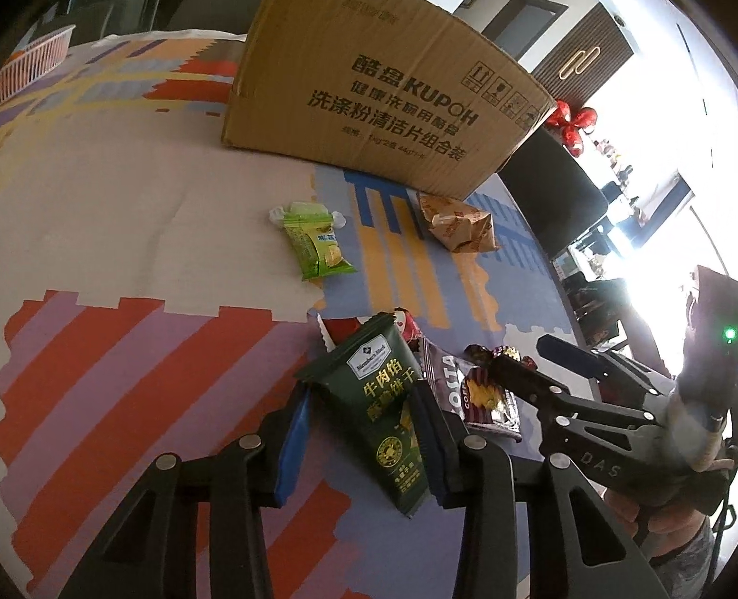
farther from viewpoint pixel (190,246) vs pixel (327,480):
pixel (190,246)
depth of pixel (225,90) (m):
0.218
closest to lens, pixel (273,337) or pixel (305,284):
pixel (273,337)
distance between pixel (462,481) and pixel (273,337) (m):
0.100
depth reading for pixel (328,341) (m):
0.129
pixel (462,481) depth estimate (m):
0.062
